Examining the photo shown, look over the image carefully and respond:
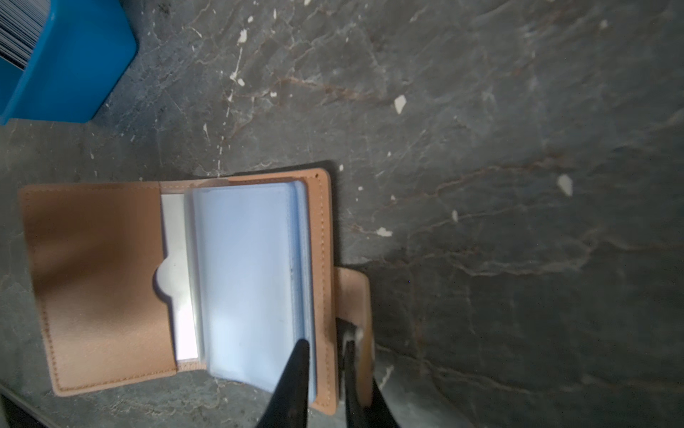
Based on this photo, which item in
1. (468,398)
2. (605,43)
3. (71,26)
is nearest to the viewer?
(605,43)

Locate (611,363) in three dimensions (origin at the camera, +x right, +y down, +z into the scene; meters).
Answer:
(0.089, 0.043, 0.075)

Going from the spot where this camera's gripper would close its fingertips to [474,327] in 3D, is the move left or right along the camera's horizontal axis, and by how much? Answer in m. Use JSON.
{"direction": "right", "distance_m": 0.056}

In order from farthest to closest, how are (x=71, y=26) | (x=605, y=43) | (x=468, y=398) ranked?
1. (x=71, y=26)
2. (x=468, y=398)
3. (x=605, y=43)

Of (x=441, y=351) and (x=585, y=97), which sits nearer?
(x=585, y=97)

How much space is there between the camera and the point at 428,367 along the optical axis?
96 millimetres

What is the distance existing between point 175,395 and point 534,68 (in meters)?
0.248

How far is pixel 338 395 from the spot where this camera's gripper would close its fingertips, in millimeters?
33

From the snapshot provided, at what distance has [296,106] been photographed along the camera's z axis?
11.0 centimetres

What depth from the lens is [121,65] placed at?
0.497ft

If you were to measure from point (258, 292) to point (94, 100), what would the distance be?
17.3cm

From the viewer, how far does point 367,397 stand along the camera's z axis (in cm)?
6.4

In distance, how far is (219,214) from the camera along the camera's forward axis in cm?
12.0

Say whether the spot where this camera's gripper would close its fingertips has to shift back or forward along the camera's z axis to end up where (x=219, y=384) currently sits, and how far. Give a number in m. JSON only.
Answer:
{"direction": "forward", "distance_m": 0.050}

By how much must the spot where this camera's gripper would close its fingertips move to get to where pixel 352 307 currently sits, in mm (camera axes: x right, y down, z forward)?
(12, -13, 9)

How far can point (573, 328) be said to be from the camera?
7.8 cm

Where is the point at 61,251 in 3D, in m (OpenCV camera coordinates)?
(-0.133, 0.017, 0.120)

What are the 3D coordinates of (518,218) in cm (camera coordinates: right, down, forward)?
(6.5, 0.1, 8.1)

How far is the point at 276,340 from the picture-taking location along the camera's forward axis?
113 mm

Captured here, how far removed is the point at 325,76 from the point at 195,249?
0.345ft

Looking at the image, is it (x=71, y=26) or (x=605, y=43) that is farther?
(x=71, y=26)

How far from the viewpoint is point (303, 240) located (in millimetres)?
105

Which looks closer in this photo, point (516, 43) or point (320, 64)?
point (516, 43)

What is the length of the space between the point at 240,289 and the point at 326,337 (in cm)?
4.8

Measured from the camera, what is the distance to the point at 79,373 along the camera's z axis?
0.127 meters

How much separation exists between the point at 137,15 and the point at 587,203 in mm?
240
